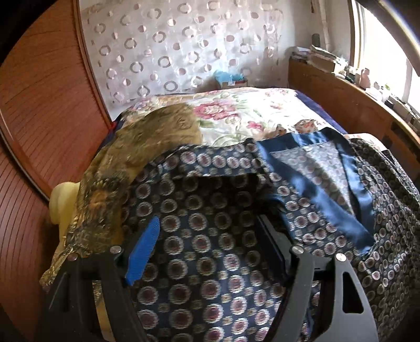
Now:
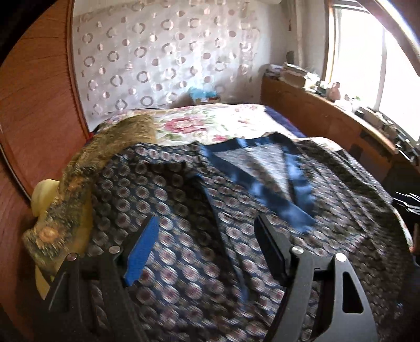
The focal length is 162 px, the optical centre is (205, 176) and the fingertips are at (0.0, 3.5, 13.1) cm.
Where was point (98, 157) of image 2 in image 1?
[126, 164]
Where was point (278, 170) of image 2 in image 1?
[339, 176]
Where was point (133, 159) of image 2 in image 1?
[177, 169]
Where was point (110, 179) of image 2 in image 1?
[148, 201]
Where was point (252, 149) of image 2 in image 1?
[309, 147]
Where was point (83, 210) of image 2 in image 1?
[111, 241]
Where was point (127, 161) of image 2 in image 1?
[168, 172]
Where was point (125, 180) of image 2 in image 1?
[169, 201]
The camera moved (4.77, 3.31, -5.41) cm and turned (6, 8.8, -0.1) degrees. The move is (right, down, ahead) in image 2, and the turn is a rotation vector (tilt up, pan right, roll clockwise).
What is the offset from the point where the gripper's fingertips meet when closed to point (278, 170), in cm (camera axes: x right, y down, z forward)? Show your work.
In image 1: (339, 176)
Lens distortion: too large to triangulate
Estimated depth ≈ 27.7 cm
Right of the camera ≈ 13.4 cm
Down from the camera ≈ -1.2 cm
Offset = (right, down, depth) - fingertips = (13.4, -1.2, 27.7) - (0.0, 3.5, 13.1) = (13.4, -4.7, 14.6) cm
Between the fingers? no
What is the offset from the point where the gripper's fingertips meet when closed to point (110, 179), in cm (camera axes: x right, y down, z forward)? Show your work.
In image 1: (148, 201)
Lens distortion: significant, but it mostly cancels in the depth
With the camera's turn undone = (148, 201) rotated by (-6, -8.8, 0.1) degrees = (116, 221)
Parallax in y = 221 - 179 = 42 px
Pixels from centre = 221 - 176 = 45 px
Depth = (focal length · move down - pixels from centre · move ahead) / parallax = (162 · 3.31 - 45 · (-5.41)) / 42 = (536.22 - (-243.45)) / 42 = 779.67 / 42 = 18.6 cm
Right of the camera ≈ -12.4 cm
Down from the camera ≈ 0.4 cm
Offset = (right, down, depth) - fingertips = (-12.4, 0.4, 18.6) - (0.0, 3.5, 13.1) = (-12.4, -3.1, 5.5) cm
Between the fingers? no
